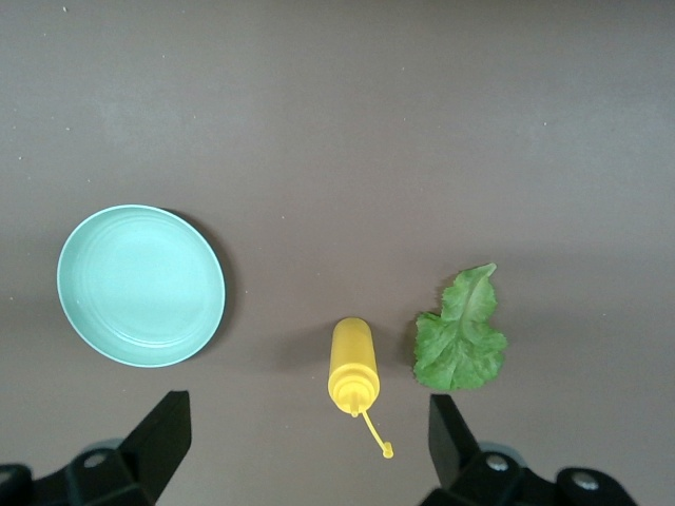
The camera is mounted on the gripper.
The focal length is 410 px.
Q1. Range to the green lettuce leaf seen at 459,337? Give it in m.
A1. ~0.498 meters

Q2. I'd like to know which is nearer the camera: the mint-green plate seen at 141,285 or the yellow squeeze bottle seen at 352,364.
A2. The yellow squeeze bottle

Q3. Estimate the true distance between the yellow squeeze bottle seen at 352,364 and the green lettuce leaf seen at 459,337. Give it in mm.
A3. ~180 millimeters

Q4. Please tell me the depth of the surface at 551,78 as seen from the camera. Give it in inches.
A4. ~17.6 inches

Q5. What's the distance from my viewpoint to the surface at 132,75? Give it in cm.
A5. ~45.4 centimeters

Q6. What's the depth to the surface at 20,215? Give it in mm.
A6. ~488 millimeters

